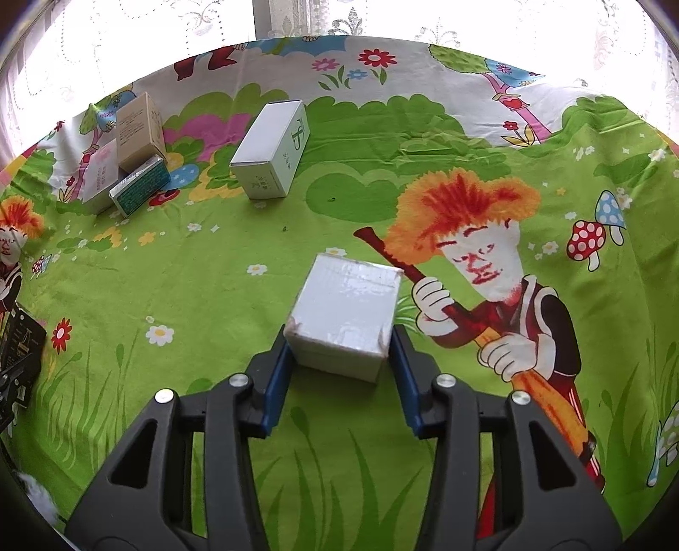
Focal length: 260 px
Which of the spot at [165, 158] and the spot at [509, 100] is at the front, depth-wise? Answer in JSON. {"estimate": "spot at [509, 100]"}
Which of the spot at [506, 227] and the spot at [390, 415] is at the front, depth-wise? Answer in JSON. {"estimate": "spot at [390, 415]"}
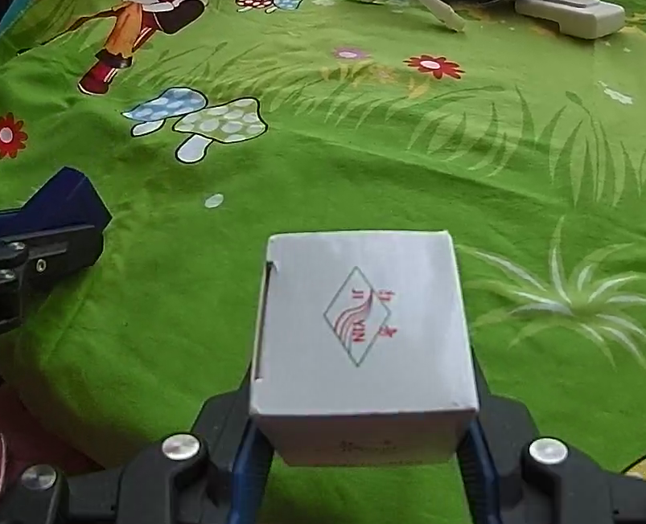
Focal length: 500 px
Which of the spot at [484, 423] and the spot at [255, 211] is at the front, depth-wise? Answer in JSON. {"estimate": "spot at [484, 423]"}
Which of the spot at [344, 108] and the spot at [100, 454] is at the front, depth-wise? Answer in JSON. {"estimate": "spot at [100, 454]"}
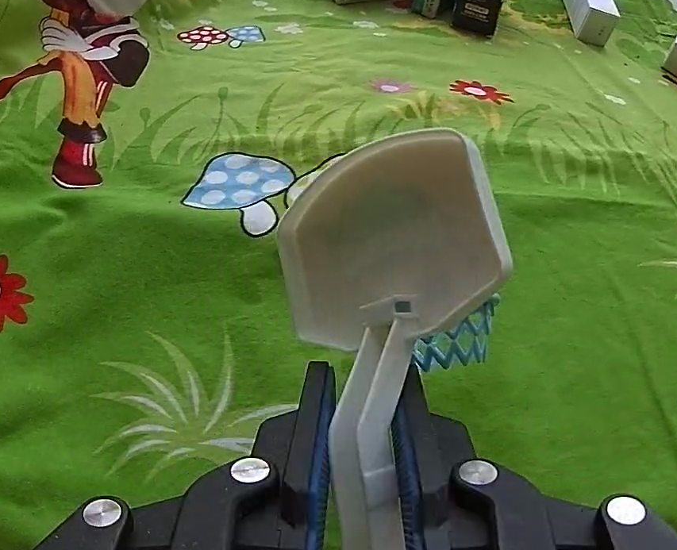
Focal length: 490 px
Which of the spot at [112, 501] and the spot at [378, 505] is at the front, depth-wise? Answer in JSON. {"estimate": "spot at [112, 501]"}
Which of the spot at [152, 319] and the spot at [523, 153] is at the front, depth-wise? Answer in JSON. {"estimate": "spot at [152, 319]"}
